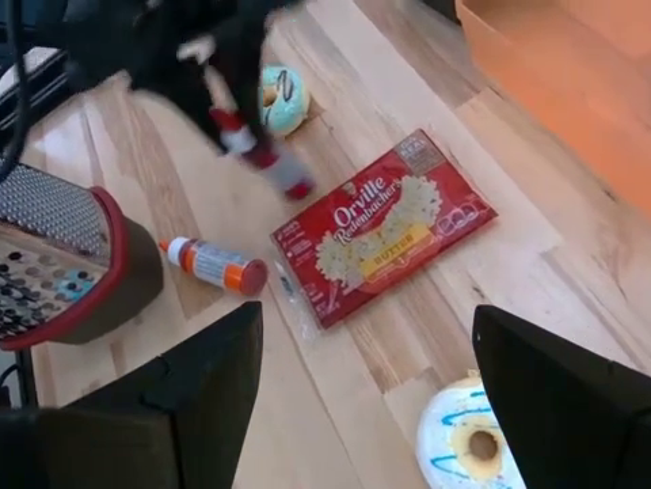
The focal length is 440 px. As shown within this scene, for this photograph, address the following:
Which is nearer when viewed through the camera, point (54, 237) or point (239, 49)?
point (239, 49)

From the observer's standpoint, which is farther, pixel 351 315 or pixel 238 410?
pixel 351 315

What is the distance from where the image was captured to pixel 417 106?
0.408 metres

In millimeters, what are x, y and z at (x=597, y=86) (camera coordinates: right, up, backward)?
(220, 128, -354)

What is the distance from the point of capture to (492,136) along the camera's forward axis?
0.371 meters

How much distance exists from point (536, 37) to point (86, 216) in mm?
417

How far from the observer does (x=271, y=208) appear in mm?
426

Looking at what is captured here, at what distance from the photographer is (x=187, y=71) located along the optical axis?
0.307 metres

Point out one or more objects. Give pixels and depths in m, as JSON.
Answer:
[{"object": "bottle", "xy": [258, 154], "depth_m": 0.338}, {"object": "teal-iced donut", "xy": [285, 98], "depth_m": 0.430}]

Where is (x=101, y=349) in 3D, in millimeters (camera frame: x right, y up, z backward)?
(-224, -105, -440)

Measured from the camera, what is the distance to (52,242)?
0.329 meters

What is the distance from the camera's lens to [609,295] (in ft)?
0.985

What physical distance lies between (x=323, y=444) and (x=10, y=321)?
0.267 meters

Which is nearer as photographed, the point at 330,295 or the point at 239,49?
the point at 239,49

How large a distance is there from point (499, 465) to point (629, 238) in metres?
0.181

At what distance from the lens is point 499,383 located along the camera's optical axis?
3.62 inches

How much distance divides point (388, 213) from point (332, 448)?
0.613 ft

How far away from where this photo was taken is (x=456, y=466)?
272 mm
